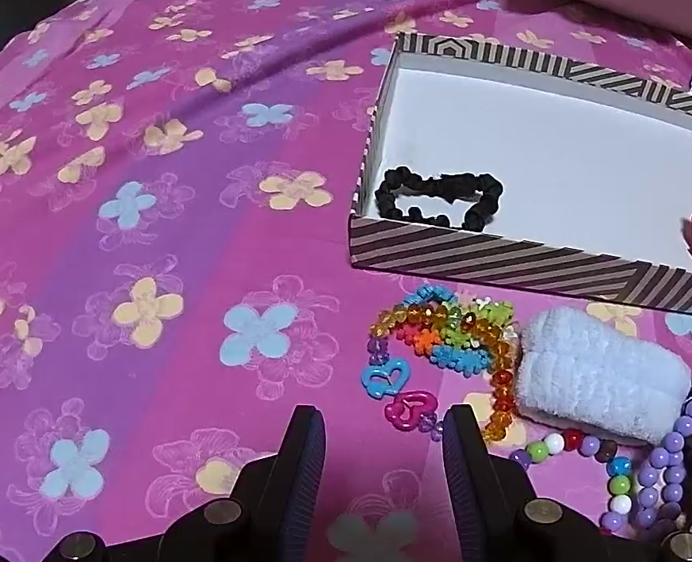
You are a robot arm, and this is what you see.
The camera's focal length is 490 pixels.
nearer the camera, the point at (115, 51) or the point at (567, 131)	the point at (567, 131)
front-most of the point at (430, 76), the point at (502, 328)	the point at (502, 328)
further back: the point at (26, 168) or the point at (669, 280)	the point at (26, 168)
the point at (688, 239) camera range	26.9 centimeters
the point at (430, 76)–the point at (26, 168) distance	33.2 centimeters
